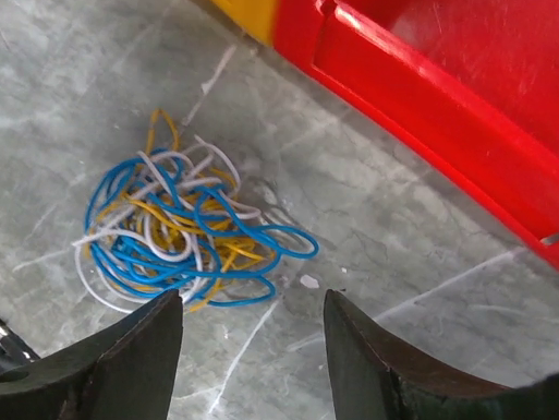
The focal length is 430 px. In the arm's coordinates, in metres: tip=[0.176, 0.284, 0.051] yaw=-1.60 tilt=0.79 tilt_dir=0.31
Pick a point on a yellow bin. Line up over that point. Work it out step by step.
Yellow bin: pixel (251, 7)
Spot straight below the gripper: (283, 279)
Gap right in the picture ≈ 0.002 m
Gap up in the picture ≈ 0.094 m
Picture right, in the arm's axes = (cos(yaw), sin(yaw)) = (cos(-1.60), sin(-1.60)) = (-0.029, -1.000)
Picture up, in the arm's axes = (-sin(yaw), cos(yaw)) = (1.000, -0.029)
Move = gap right * picture right + gap up * picture up = 0.002 * (-0.029, -1.000) + 0.094 * (1.000, -0.029) = (0.094, -0.005) m
Target = tip + move = (0.176, 0.284) + (0.094, -0.005) = (0.270, 0.279) m
Length of the move = sqrt(0.094^2 + (-0.005)^2) = 0.094 m
Lined up before the move (within 0.02 m)? 0.094 >= 0.02, so no
